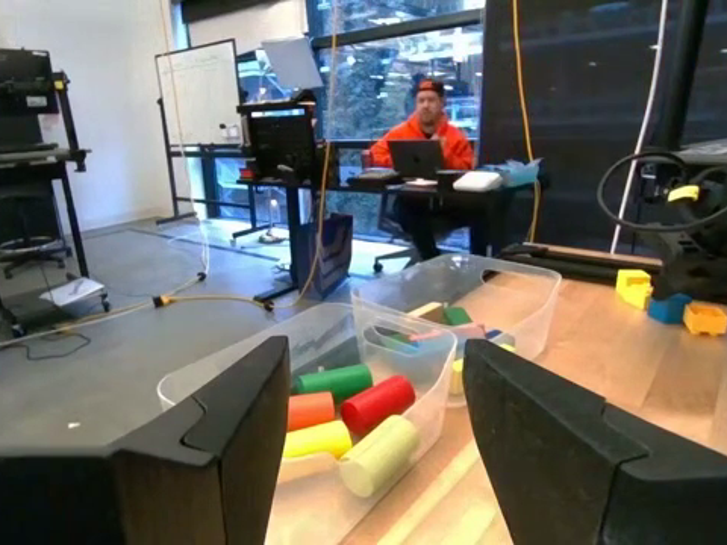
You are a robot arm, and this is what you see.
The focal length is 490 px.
Operator: How far would the fingers have to move in a straight line to touch the orange cylinder at column 311, row 406?
Robot: About 281mm.
Operator: The green cylinder at column 344, row 380: how far in front of the fingers, along the direction the hand points?
Robot: 260mm from the fingertips.
Operator: In this image, how far are the gripper's fingertips from the red cylinder block at column 385, row 400?
Robot: Roughly 291mm.
Operator: Wrist camera view: which way, up or down, to aim the gripper at the green cylinder at column 344, row 380?
Robot: Down, toward the green cylinder at column 344, row 380.
